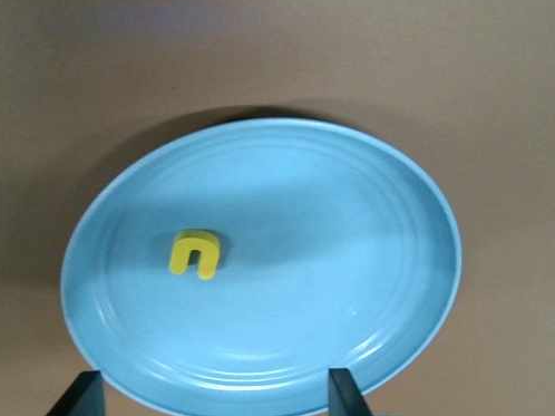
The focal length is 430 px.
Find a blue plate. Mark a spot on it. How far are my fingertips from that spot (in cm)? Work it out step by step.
Where the fingertips would meet: pixel (216, 379), depth ≈ 16.4 cm
Blue plate: pixel (338, 271), depth ≈ 23.5 cm
Ahead = object depth − fingertip depth = 23.5 − 16.4 = 7.1 cm
Right of the fingertips ≈ 6.1 cm
Down from the fingertips ≈ -3.3 cm
Total distance = √(ahead² + right² + down²) = √(7.1² + 6.1² + (-3.3)²) = 9.9 cm
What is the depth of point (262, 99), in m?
0.18
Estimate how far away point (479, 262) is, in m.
0.25
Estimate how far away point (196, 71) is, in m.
0.18
